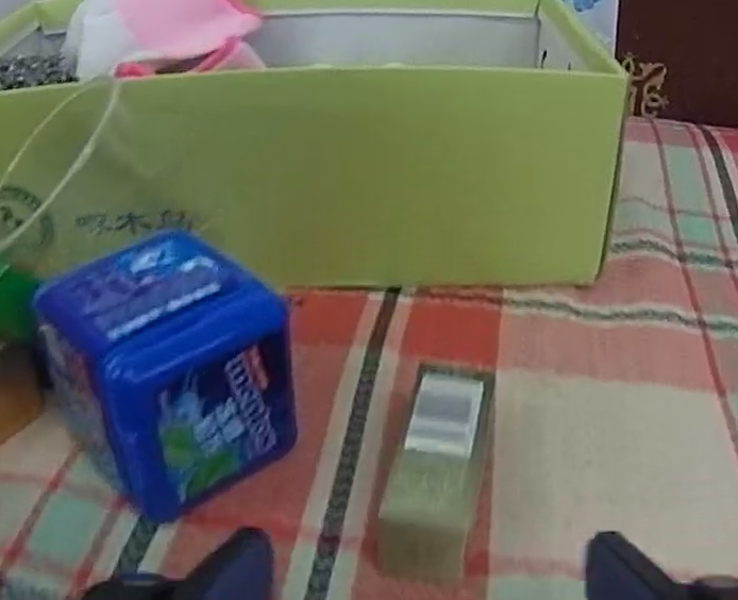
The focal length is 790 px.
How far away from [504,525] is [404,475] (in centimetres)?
3.4

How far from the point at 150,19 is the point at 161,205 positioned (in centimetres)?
13.7

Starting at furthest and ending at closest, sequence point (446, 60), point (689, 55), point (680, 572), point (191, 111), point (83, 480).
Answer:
point (689, 55) > point (446, 60) > point (191, 111) > point (83, 480) > point (680, 572)

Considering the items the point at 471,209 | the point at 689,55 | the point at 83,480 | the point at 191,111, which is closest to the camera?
the point at 83,480

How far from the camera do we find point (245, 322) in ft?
0.64

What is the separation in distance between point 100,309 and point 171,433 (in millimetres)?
37

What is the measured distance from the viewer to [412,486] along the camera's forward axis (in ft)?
0.61

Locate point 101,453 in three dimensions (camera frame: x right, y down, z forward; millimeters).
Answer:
(-74, 41, 205)

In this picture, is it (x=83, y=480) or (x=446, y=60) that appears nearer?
(x=83, y=480)

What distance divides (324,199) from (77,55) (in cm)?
17.7

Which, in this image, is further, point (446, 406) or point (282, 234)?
point (282, 234)

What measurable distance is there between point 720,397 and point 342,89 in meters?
0.16

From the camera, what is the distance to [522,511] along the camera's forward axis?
20.5cm

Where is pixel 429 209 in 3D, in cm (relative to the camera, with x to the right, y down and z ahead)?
(2.1, -3.3, 28.1)

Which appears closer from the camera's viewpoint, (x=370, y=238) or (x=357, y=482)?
(x=357, y=482)

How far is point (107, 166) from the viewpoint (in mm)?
271

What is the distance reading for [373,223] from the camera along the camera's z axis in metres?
0.28

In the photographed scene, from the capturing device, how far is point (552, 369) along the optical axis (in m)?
0.26

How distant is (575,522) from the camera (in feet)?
0.66

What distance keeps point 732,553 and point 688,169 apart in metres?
0.26

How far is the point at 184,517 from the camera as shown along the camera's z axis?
205 mm

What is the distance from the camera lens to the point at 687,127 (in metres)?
0.45

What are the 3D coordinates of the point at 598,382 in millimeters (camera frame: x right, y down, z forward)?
(75, 27, 252)
